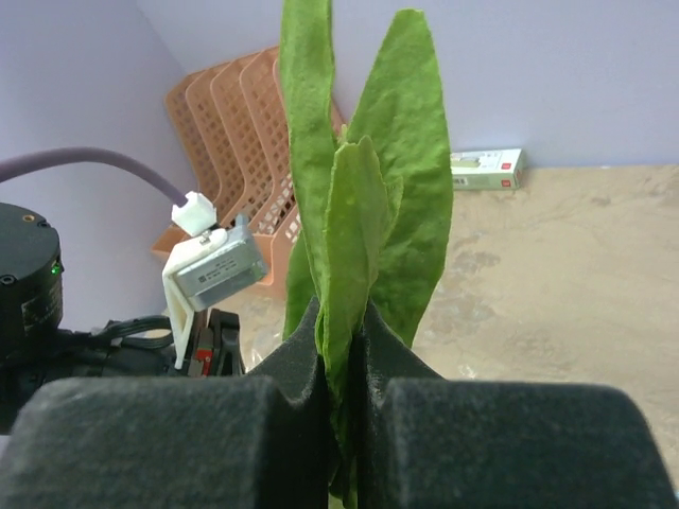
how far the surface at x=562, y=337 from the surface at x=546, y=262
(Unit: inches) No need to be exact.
Approximately 4 in.
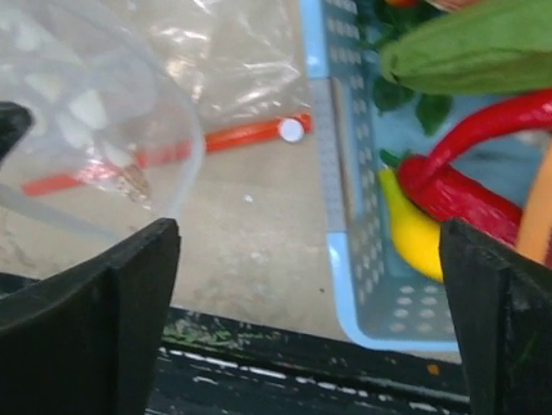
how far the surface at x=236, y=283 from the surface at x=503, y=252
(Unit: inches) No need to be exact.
Approximately 12 in.
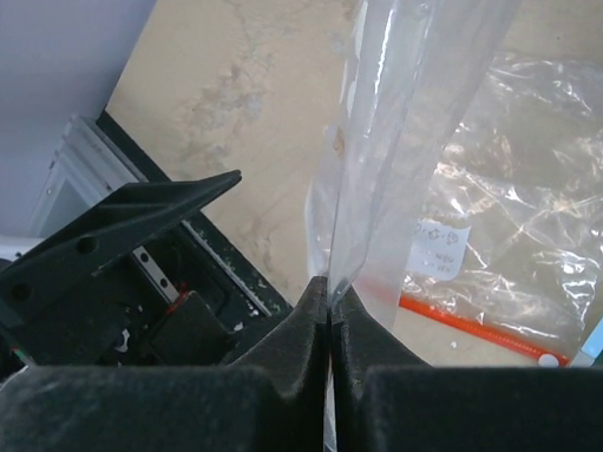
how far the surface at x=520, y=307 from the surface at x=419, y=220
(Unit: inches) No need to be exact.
Approximately 5 in.
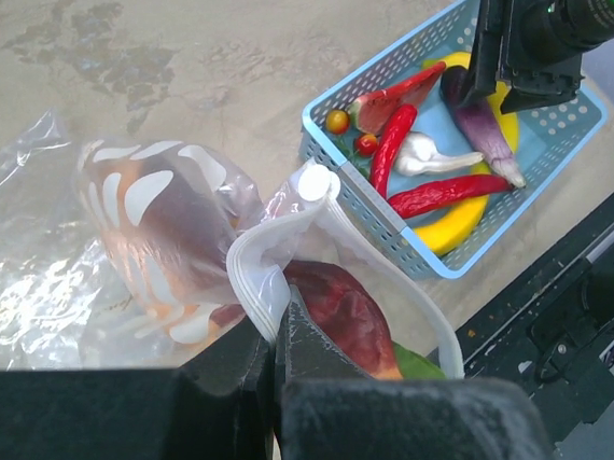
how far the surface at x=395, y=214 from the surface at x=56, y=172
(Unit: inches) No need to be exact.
Approximately 13 in.
